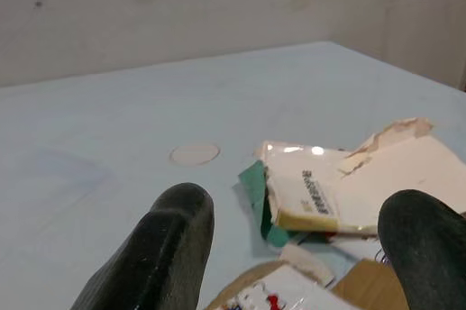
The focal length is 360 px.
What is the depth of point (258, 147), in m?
0.374
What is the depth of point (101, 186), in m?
0.321
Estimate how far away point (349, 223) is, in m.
0.253
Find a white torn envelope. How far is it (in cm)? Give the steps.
Pixel: (323, 190)
Opposite edges: (268, 196), (464, 164)
Apparent size = sqrt((464 - 268)^2 + (196 - 164)^2) = 199 px
Physical size: about 15.4 cm
Depth = focal length * physical size / apparent size = 360 * 15.4 / 199 = 27.9 cm
